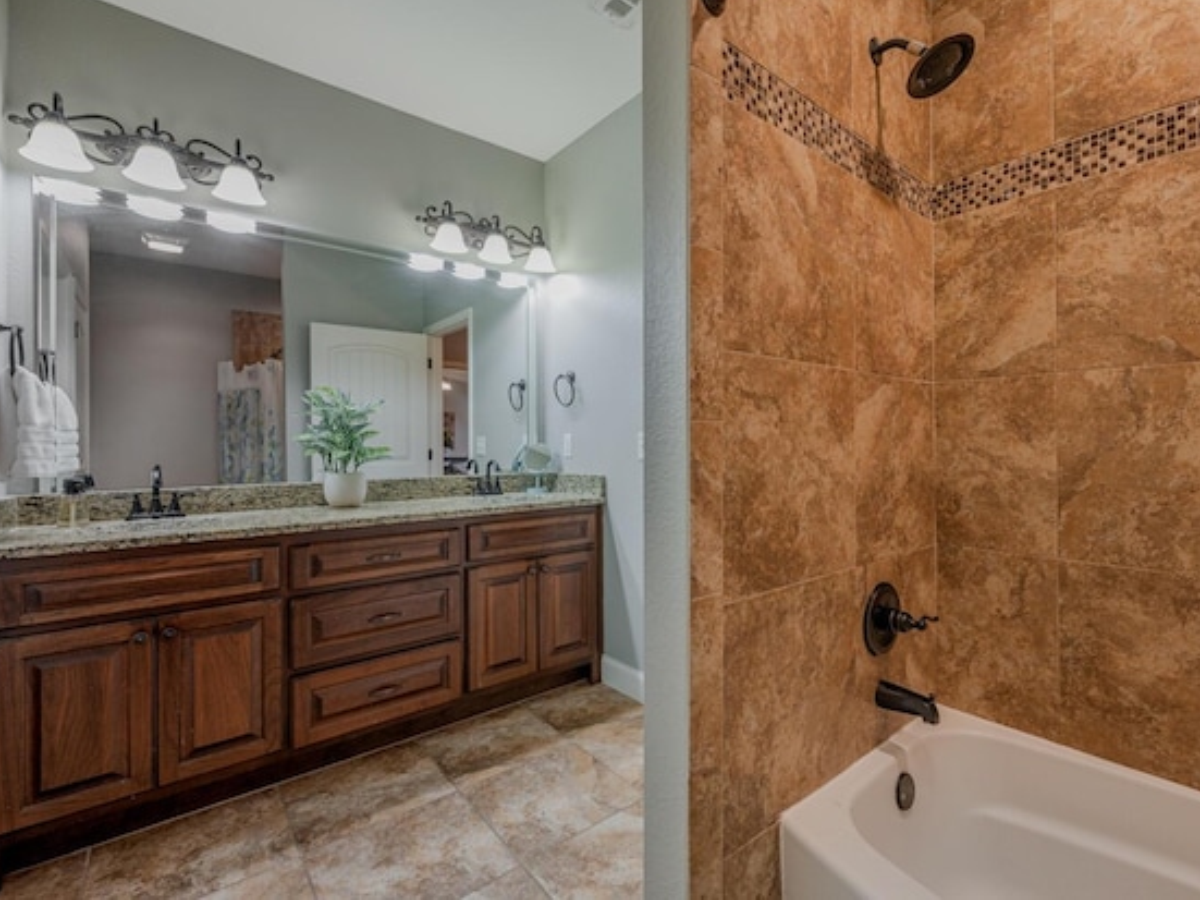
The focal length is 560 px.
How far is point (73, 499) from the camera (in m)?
1.97
